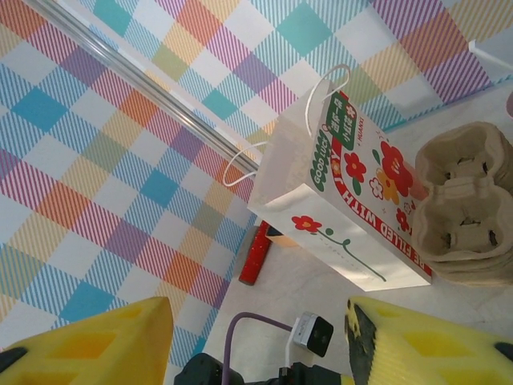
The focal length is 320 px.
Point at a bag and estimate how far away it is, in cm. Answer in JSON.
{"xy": [333, 188], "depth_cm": 37.7}
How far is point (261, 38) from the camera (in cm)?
70.0
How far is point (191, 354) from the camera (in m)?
0.85
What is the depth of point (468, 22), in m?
0.53
